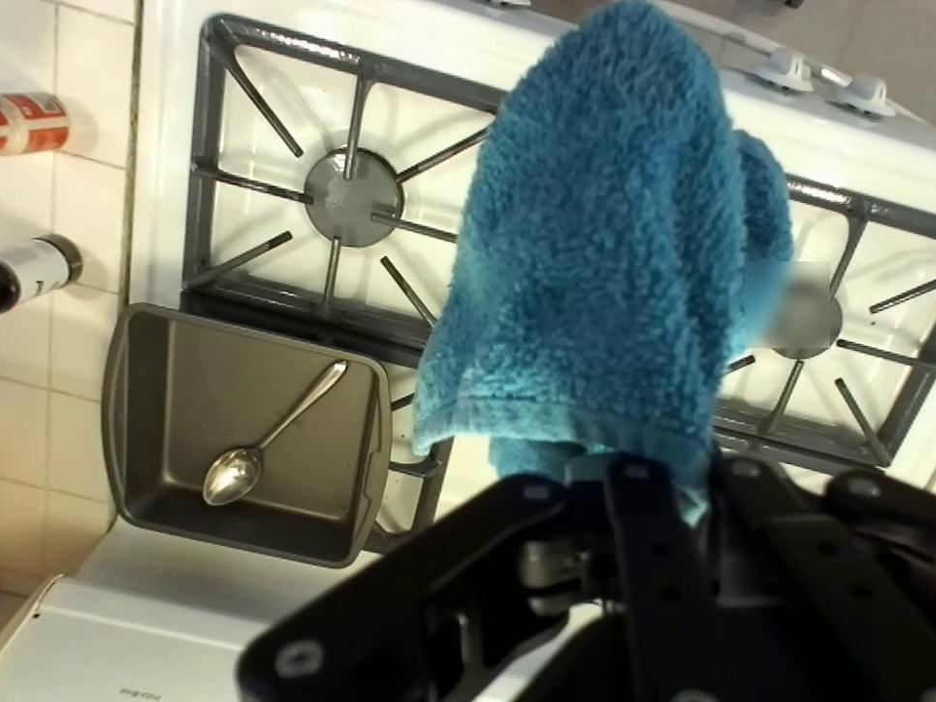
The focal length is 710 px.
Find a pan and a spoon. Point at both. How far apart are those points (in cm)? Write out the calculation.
Pan: at (311, 472), depth ≈ 67.3 cm
Spoon: at (235, 474), depth ≈ 65.8 cm
Offset in the image plane ≈ 6.5 cm
Depth offset = 67.3 − 65.8 = 1.5 cm
Distance = √(offset in the image plane² + depth offset²) = √(6.5² + 1.5²) = 6.7 cm
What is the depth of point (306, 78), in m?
0.571
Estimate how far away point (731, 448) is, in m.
0.675
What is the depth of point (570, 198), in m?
0.142
